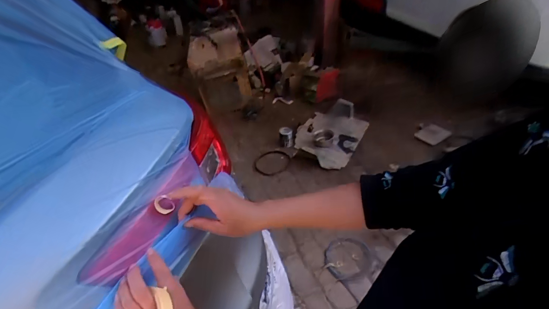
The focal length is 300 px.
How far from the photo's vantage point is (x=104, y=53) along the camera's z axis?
0.537 m

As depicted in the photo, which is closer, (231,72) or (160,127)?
(160,127)

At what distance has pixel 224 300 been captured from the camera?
29.51 inches

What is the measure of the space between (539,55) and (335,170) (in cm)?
156.3

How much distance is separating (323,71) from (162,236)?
2.638 meters

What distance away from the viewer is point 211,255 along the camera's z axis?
2.488 feet

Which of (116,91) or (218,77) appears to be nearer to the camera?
(116,91)

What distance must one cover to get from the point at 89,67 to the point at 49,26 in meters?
0.076

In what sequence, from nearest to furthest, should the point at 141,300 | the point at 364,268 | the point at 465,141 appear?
the point at 141,300, the point at 364,268, the point at 465,141

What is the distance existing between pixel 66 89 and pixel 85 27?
0.157 meters

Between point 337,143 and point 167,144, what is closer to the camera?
point 167,144

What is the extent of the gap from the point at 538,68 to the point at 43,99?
2.911 m

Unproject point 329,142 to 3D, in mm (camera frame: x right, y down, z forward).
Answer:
(425, -87, 2383)

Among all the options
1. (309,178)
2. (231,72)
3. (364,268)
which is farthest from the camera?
(231,72)

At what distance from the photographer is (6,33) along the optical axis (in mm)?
425

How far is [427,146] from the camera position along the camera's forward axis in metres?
2.315

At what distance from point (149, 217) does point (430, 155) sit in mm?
2302

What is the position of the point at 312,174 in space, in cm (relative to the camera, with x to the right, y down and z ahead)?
(26.8, 14.3, 214.8)

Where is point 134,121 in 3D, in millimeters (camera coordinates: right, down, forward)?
(-223, -52, 482)

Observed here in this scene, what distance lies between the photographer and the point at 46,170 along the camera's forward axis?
0.399 m

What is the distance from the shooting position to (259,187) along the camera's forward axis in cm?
206.6

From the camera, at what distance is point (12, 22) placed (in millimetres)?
433

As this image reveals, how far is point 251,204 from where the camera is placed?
49.2 cm
